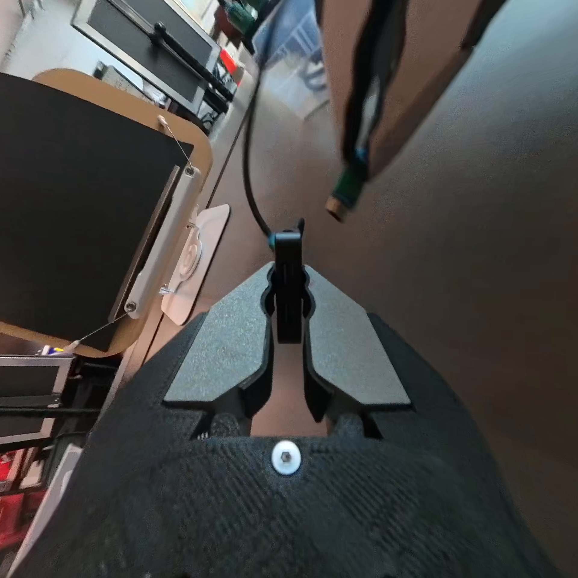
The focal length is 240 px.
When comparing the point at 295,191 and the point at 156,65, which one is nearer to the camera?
the point at 295,191

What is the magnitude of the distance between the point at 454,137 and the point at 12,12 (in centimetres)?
786.1

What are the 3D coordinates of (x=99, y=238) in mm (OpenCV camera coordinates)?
(-235, -62, 301)

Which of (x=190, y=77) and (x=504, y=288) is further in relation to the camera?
(x=190, y=77)

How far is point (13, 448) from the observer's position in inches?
55.00

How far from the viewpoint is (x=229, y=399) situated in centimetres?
6.5

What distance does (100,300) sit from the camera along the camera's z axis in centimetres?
29.7

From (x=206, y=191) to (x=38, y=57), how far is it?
7.25 meters

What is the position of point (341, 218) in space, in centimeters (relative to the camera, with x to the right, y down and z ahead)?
(3.1, -4.2, 14.3)

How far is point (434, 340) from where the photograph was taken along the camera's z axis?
13.7cm

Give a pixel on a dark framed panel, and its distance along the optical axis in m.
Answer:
[141,40], 0.653 m

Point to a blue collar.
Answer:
(271, 240)

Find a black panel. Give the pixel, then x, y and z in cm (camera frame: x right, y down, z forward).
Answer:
[78,203], at (-26.2, -10.6, 30.1)

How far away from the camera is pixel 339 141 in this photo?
13.7 cm

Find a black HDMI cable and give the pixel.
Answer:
[246, 165]

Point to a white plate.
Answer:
(203,260)

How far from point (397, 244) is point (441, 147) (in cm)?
7.6

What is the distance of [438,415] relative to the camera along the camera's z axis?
6.1 centimetres

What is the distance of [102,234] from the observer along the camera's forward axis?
11.89 inches

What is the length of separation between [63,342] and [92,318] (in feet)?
0.14

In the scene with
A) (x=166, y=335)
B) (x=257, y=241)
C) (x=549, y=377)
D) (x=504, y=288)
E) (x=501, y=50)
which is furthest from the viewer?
(x=166, y=335)

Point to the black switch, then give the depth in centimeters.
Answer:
(287,281), 12.1 centimeters

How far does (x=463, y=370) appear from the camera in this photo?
12.4 centimetres
